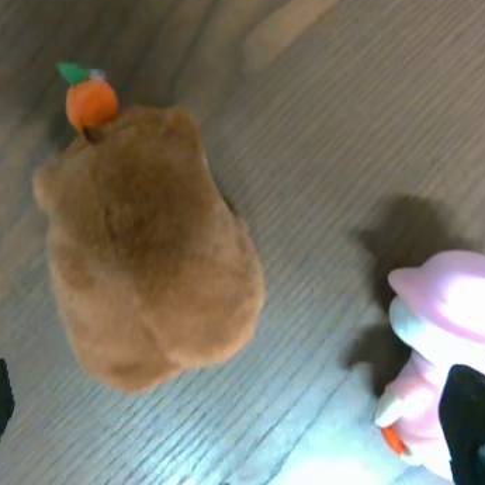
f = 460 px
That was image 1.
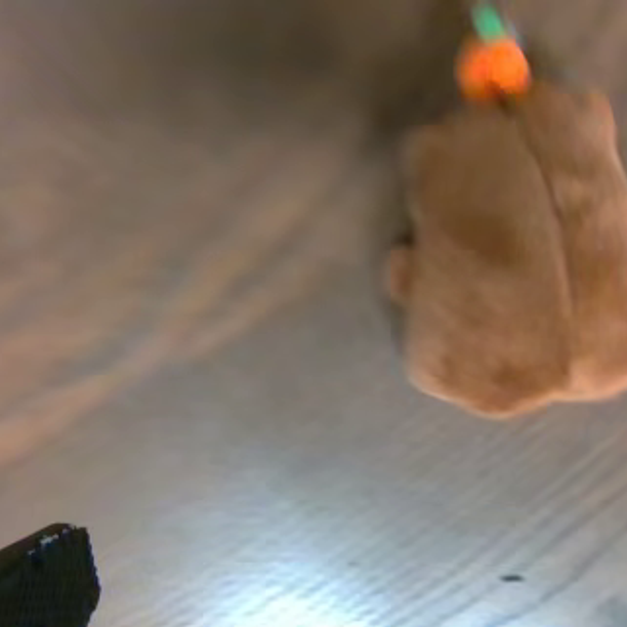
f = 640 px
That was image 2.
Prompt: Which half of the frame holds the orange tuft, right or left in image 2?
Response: right

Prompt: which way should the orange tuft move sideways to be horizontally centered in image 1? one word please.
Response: right

